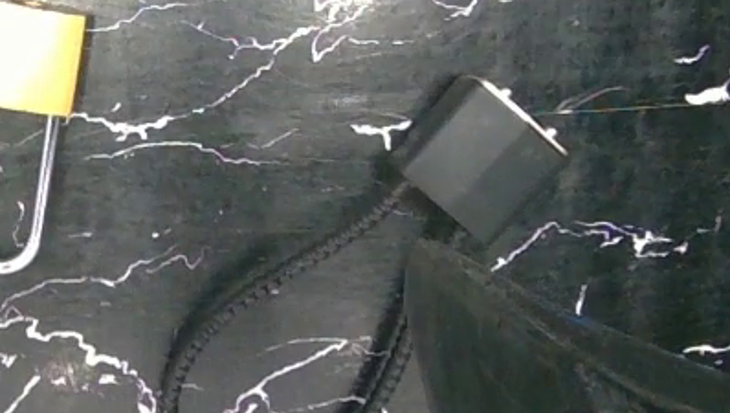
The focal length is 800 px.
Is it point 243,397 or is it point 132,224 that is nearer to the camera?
point 132,224

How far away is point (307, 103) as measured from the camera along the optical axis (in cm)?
21.4

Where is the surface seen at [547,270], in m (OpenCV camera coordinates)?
(0.051, 0.018, 0.248)

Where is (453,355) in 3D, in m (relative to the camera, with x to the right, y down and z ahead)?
(0.013, 0.023, 0.131)

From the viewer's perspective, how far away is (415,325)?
151 millimetres

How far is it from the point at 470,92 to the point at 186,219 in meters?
0.082

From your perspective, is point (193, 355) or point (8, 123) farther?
point (193, 355)

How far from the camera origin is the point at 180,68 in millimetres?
202

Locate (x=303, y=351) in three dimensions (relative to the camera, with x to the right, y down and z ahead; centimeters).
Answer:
(-1.9, 4.2, 23.5)

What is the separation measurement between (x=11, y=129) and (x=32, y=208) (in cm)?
2.2

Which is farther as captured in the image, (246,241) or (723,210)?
(723,210)

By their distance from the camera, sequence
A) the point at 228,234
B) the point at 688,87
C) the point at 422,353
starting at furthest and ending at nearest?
the point at 688,87, the point at 228,234, the point at 422,353

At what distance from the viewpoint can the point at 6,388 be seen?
0.214m

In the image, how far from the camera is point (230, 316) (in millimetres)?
224

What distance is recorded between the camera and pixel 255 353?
23.1cm

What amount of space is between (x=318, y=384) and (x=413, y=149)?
0.253 feet

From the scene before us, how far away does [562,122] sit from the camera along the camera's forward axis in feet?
0.772

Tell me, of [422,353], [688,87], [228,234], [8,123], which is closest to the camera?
[422,353]

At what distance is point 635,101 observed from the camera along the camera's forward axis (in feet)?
0.785

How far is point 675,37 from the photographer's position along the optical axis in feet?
0.777

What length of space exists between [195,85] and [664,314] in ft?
0.515

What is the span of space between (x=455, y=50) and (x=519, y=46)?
18 mm

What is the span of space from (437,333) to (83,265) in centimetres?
11.5
